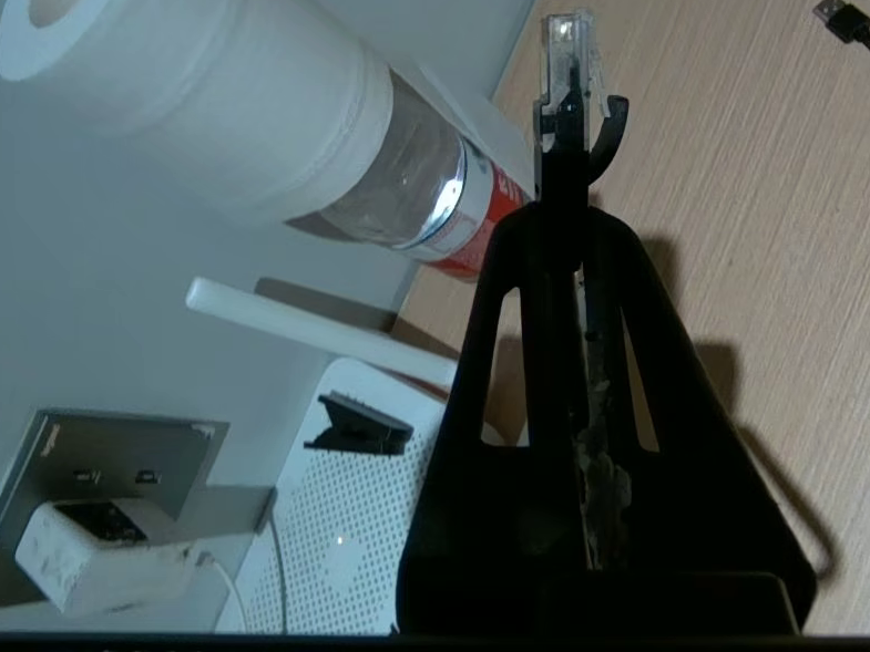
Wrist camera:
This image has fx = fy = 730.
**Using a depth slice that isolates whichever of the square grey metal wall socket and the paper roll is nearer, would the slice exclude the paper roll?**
no

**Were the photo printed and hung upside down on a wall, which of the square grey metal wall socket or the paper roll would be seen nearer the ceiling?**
the square grey metal wall socket

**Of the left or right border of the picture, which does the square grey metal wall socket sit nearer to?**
left

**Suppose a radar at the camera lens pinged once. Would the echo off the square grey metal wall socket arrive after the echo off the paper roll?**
yes

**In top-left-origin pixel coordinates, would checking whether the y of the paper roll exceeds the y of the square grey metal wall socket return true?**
no

